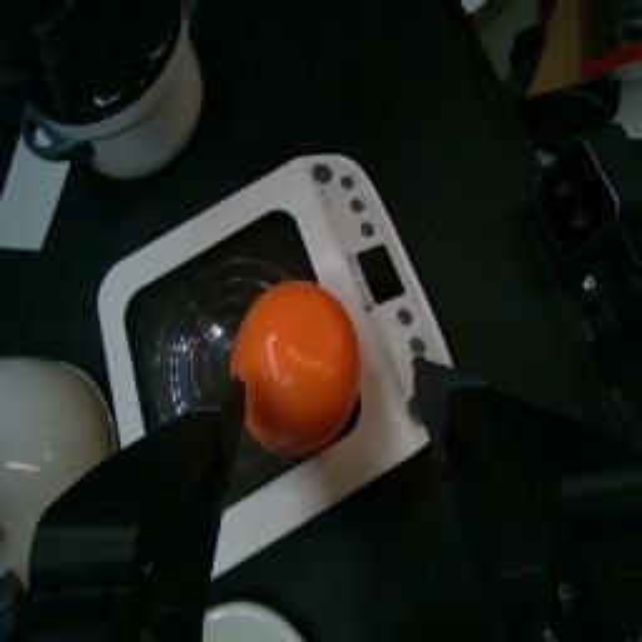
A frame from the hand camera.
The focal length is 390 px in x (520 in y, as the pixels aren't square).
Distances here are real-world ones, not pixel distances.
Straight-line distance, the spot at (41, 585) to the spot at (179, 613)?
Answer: 3.8 centimetres
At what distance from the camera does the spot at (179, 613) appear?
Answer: 9.8 centimetres
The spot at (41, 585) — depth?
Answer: 6.8 centimetres
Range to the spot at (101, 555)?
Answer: 6.9 centimetres
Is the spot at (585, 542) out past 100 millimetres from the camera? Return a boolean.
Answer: false
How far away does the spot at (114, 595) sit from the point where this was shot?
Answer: 6.9 centimetres
